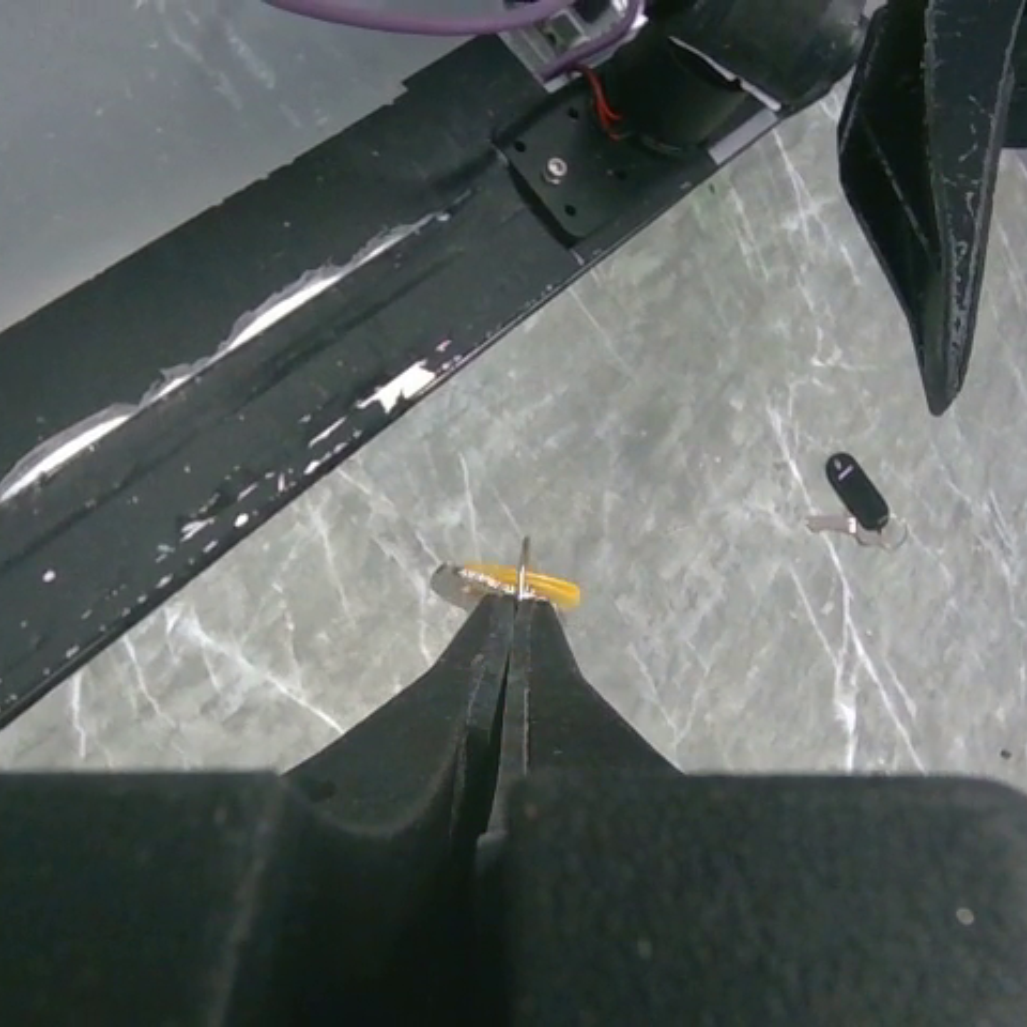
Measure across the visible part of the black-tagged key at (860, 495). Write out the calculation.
True span ≈ 4.9 cm
Opposite edges: (833, 456), (883, 528)
Span in the image = √((883 − 833)² + (528 − 456)²) = 88 px
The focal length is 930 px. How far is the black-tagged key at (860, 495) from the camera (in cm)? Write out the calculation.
Distance from the camera = focal length × true span ÷ span in the image = 930 × 4.9 ÷ 88 = 51.8 cm
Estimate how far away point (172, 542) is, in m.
0.372
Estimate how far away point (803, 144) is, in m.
0.560
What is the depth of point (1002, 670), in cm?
53.5
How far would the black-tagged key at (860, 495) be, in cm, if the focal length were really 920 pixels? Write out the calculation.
Distance from the camera = focal length × true span ÷ span in the image = 920 × 4.9 ÷ 88 = 51.2 cm
